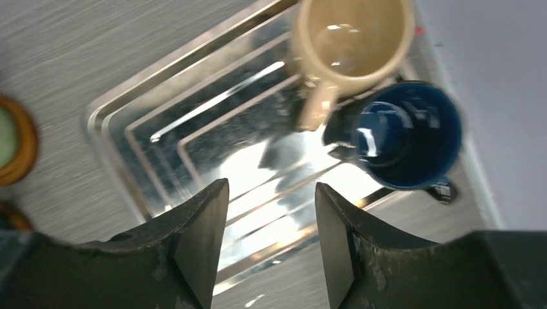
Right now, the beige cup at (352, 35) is 0.213 meters from the gripper tips.
